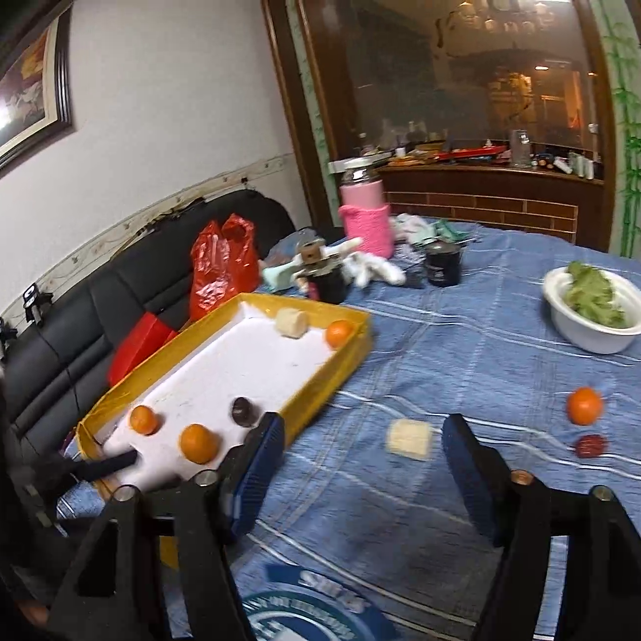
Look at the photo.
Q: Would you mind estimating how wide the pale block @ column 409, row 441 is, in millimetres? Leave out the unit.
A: 36
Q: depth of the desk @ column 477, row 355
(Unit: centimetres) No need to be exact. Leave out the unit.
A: 30
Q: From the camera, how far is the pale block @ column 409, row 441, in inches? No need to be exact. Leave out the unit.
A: 9
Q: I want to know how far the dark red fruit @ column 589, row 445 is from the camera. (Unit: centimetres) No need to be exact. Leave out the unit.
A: 18
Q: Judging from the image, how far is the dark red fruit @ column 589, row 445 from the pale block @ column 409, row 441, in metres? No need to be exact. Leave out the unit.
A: 0.15
